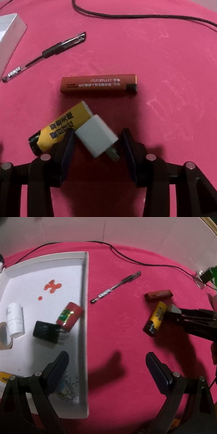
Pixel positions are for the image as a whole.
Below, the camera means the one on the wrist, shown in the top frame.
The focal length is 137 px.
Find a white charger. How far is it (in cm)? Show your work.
Pixel: (97, 137)
Endpoints: (89, 151), (112, 131)
Apparent size = sqrt((112 - 89)**2 + (151 - 131)**2) = 30 px
Real size ~ 2.5 cm
Distance = focal length * real size / apparent size = 137 * 2.5 / 30 = 11.4 cm
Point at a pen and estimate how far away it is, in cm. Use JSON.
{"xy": [46, 56], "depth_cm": 17.2}
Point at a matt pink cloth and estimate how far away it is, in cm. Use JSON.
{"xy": [177, 83], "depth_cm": 12.8}
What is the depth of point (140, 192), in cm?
10.5
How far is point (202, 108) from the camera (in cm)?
11.3
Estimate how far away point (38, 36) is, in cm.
19.4
